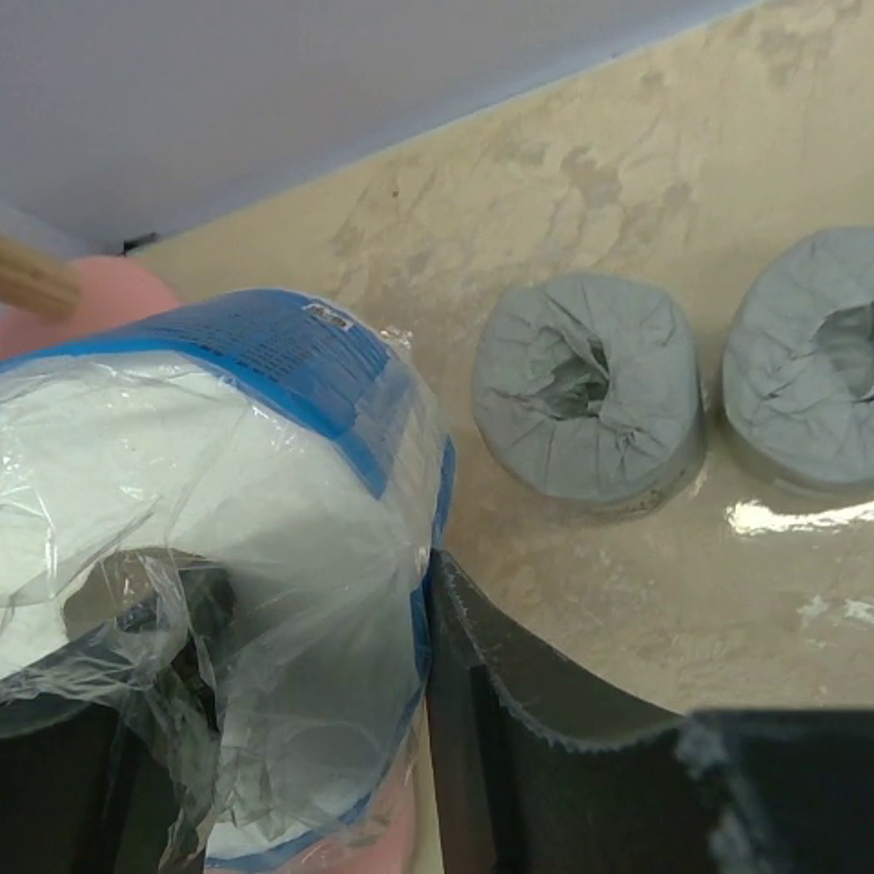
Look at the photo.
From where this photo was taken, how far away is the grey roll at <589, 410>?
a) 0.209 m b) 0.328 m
b) 0.328 m
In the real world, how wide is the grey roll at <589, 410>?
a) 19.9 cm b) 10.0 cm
b) 10.0 cm
